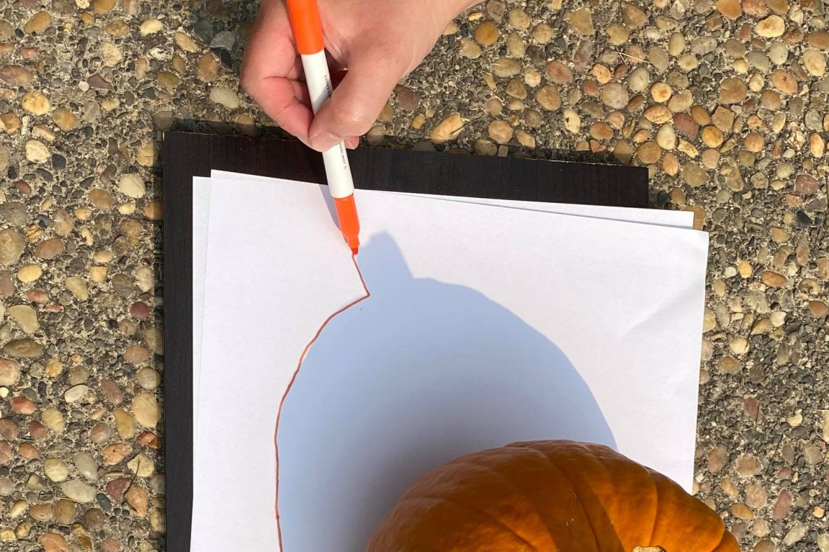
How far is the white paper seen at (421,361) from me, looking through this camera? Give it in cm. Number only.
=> 70.6
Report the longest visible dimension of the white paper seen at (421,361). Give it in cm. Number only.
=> 30.2
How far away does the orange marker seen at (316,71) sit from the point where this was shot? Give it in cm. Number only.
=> 60.1
